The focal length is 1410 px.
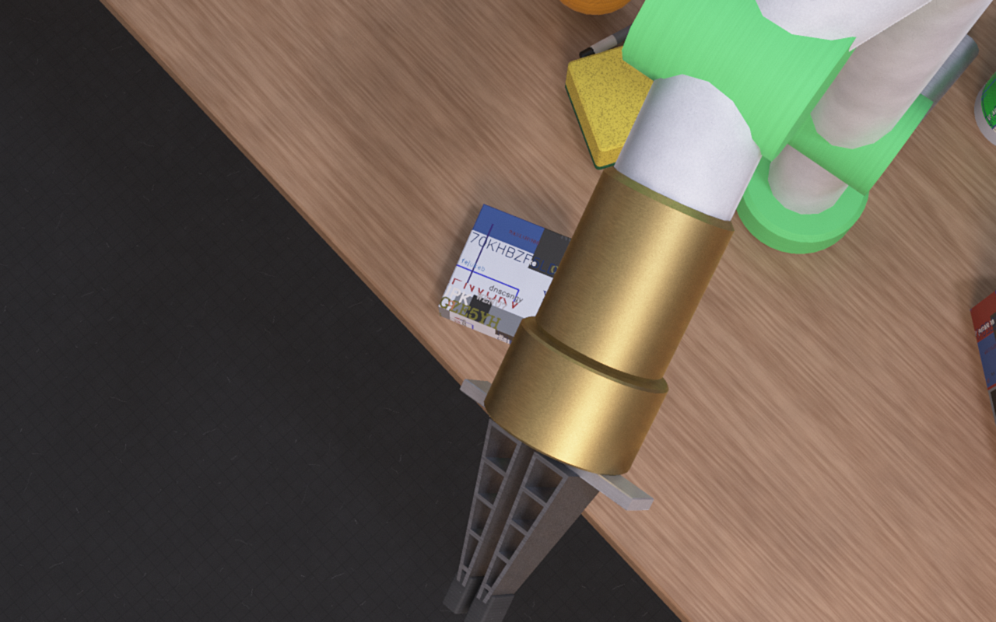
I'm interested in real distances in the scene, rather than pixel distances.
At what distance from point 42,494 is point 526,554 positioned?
143.4 cm

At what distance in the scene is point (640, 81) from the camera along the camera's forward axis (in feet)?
3.270

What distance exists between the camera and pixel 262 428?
6.309 feet

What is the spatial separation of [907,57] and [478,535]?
0.970 feet

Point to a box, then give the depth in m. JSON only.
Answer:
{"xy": [502, 274], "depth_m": 0.972}

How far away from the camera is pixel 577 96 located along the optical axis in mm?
1000

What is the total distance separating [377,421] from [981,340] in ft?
3.538

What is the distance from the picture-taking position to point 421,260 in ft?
3.286

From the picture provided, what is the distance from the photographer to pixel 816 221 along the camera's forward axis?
3.205ft

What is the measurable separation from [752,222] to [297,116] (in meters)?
0.337

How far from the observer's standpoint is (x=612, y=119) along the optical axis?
0.989m

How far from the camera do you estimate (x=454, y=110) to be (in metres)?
1.031

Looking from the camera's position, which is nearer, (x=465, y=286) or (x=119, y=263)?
(x=465, y=286)

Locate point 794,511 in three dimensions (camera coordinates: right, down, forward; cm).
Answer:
(20.3, 13.7, 96.0)

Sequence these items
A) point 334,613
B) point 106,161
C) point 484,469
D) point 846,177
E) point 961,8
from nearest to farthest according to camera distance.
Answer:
point 961,8, point 484,469, point 846,177, point 334,613, point 106,161

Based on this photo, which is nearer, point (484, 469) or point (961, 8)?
point (961, 8)

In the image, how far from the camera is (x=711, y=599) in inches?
37.18

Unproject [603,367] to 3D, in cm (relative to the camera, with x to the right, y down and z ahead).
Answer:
(4.3, 2.3, 57.9)
